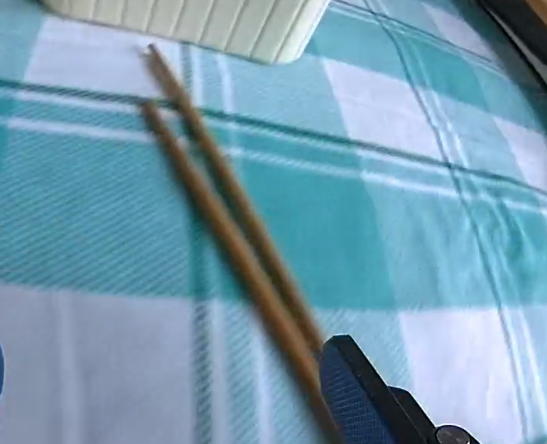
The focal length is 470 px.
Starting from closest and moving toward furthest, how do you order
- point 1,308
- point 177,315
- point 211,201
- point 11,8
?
point 1,308, point 177,315, point 211,201, point 11,8

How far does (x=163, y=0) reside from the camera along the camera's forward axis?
0.222 m

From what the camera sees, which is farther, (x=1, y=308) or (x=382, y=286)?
(x=382, y=286)

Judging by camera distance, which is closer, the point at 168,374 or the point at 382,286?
the point at 168,374

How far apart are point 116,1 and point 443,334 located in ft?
0.764

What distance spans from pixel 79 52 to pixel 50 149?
6.8 centimetres

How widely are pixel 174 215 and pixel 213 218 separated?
0.051ft

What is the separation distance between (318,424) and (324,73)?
0.685 ft

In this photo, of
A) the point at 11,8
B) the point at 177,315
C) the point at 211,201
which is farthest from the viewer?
the point at 11,8

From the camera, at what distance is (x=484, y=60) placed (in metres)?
0.444

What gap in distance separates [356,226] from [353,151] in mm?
51

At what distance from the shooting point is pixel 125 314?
0.492 feet

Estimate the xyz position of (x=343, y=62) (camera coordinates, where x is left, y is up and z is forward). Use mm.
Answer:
(-51, 106, 306)

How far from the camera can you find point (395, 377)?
185mm

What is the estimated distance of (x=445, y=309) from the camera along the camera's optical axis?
0.220 metres

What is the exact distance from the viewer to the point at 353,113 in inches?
10.81

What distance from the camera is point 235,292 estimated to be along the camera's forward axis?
0.567ft

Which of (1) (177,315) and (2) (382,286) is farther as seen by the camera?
(2) (382,286)

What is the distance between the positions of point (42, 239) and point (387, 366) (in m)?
0.145

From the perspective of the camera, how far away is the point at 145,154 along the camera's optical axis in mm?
190

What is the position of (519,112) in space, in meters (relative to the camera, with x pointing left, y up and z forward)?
(-0.250, 0.103, 0.412)

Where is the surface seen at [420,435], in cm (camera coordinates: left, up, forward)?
(-3.0, -4.0, 8.1)

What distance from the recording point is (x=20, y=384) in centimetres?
12.2
